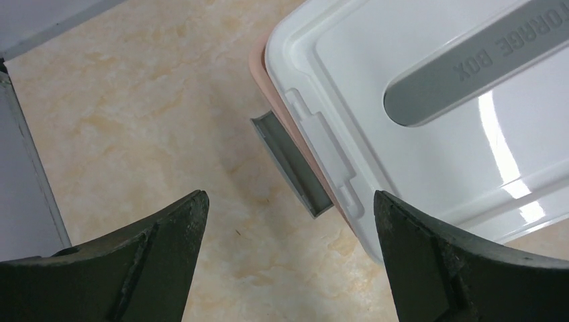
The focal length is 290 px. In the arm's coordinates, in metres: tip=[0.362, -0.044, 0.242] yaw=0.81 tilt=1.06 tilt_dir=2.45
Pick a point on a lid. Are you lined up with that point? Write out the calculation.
Lid: at (419, 82)
Going straight down, the gripper lands at: (310, 209)
Gap right in the picture ≈ 0.093 m
Gap up in the picture ≈ 0.092 m
Picture right, in the arm's axes = (cos(yaw), sin(yaw)) = (cos(0.81), sin(0.81)) = (0.689, 0.724)
Picture up, in the arm's axes = (-sin(yaw), cos(yaw)) = (-0.724, 0.689)
Move = gap right * picture right + gap up * picture up = 0.093 * (0.689, 0.724) + 0.092 * (-0.724, 0.689) = (-0.003, 0.131) m
New position = tip + move = (0.362, -0.044) + (-0.003, 0.131) = (0.359, 0.087) m
Length of the move = sqrt((-0.003)^2 + 0.131^2) = 0.131 m
Lined up (within 0.02 m)? 0.131 >= 0.02, so no
